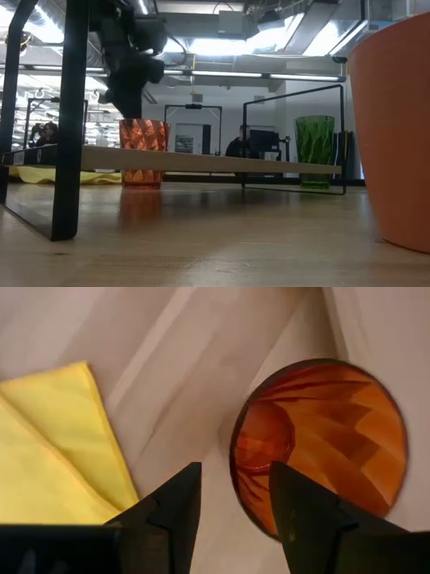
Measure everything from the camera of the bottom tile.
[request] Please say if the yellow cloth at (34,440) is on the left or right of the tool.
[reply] left
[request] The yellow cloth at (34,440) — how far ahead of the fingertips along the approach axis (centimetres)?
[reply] 9
